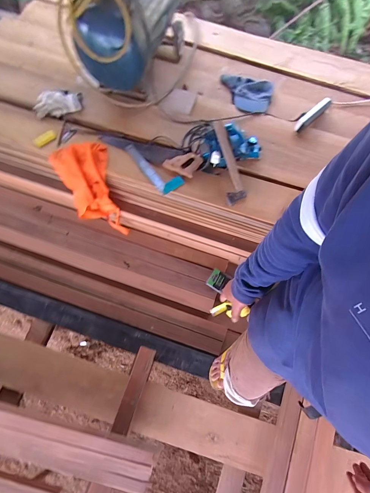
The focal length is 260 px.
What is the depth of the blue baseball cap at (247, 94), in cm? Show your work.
Opposite edges: (219, 80), (274, 90)
Actual size ≈ 27.5 cm
Apparent size = √((274 - 219)² + (90 - 80)²) = 56 px
Depth = focal length · actual size / apparent size = 260 · 27.5 / 56 = 127.7 cm
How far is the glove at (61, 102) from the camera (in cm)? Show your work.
Opposite edges: (33, 107), (82, 105)
Actual size ≈ 23.9 cm
Apparent size = √((82 - 33)² + (107 - 105)²) = 49 px
Depth = focal length · actual size / apparent size = 260 · 23.9 / 49 = 126.8 cm
